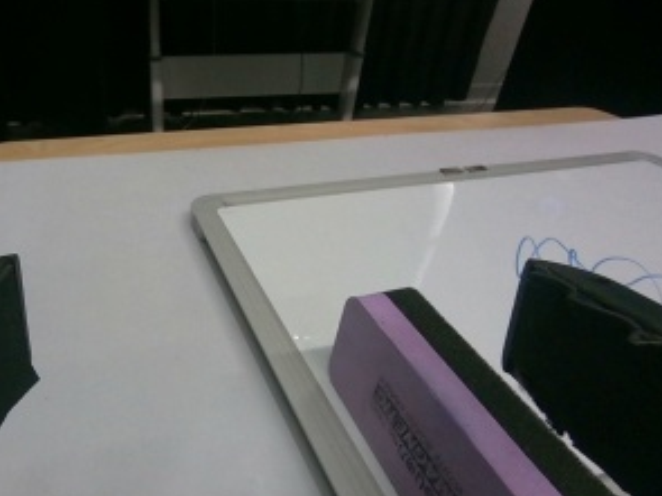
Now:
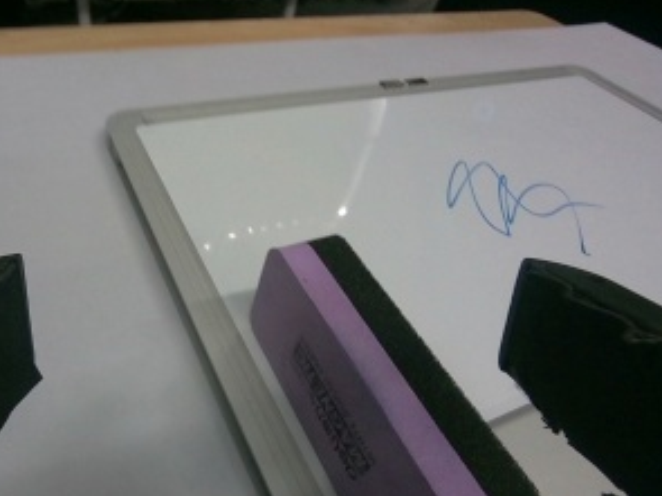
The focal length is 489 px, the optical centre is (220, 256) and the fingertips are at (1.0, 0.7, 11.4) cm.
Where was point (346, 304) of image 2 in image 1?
[424, 344]
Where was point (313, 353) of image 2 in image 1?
[393, 391]
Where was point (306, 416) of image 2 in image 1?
[388, 459]
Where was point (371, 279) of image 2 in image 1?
[447, 323]
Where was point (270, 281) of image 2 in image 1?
[348, 328]
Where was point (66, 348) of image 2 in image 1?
[155, 396]
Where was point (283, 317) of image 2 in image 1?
[362, 360]
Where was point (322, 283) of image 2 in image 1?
[399, 326]
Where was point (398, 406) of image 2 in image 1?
[482, 431]
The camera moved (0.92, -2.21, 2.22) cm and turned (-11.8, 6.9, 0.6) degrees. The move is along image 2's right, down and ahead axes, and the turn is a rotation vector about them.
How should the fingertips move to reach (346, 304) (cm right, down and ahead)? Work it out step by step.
Match in image 1: (424, 344)
Lens distortion: small
Corrected for the turn = (424, 344) rotated by (11.8, -6.9, -0.6) degrees = (356, 239)
Disparity in y = 239 - 304 = -65 px
Pixels from centre = 239 - 256 = -17 px
Depth = (focal length * move down - pixels from centre * move ahead) / disparity = (489 * (-2.21) - (-17) * 2.22) / (-65) = (-1080.69 - (-37.74)) / (-65) = -1042.95 / (-65) = 16.0 cm
Right of the camera = (x - centre x) * depth / focal length = (346 - 220) * 16.0 / 489 = 4.1 cm
Down from the camera = (y - centre y) * depth / focal length = (304 - 256) * 16.0 / 489 = 1.6 cm
Offset = (right, down, depth) - fingertips = (4.1, 1.6, 16.0) - (1.0, 0.7, 11.4) = (3.1, 0.9, 4.6) cm
Between the fingers? no
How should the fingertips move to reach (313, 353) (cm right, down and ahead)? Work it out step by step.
Match in image 1: (393, 391)
Lens distortion: small
Corrected for the turn = (393, 391) rotated by (11.8, -6.9, -0.6) degrees = (325, 283)
Disparity in y = 283 - 353 = -70 px
Pixels from centre = 283 - 256 = 27 px
Depth = (focal length * move down - pixels from centre * move ahead) / disparity = (489 * (-2.21) - 27 * 2.22) / (-70) = (-1080.69 - 59.94) / (-70) = -1140.63 / (-70) = 16.3 cm
Right of the camera = (x - centre x) * depth / focal length = (313 - 220) * 16.3 / 489 = 3.1 cm
Down from the camera = (y - centre y) * depth / focal length = (353 - 256) * 16.3 / 489 = 3.2 cm
Offset = (right, down, depth) - fingertips = (3.1, 3.2, 16.3) - (1.0, 0.7, 11.4) = (2.1, 2.5, 4.9) cm
Between the fingers? no
